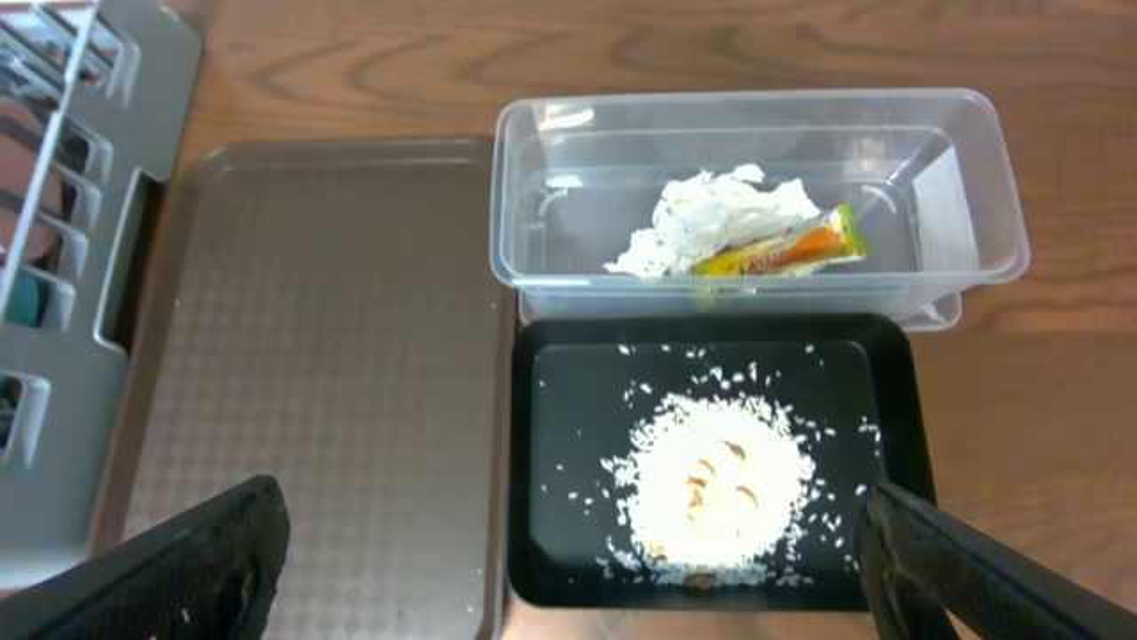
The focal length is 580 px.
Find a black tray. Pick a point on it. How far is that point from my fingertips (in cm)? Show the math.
Where the fingertips would meet: at (562, 529), depth ≈ 9.5 cm
Black tray: at (846, 379), depth ≈ 41.4 cm
Forward = object depth - fingertip depth = 41.4 - 9.5 = 31.9 cm
Right of the fingertips ≈ 20.5 cm
Down from the fingertips ≈ 1.0 cm
Straight-line distance = √(forward² + right² + down²) = √(31.9² + 20.5² + 1.0²) = 37.9 cm
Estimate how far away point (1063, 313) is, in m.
0.42
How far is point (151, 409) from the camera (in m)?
0.45
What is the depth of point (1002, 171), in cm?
34.6
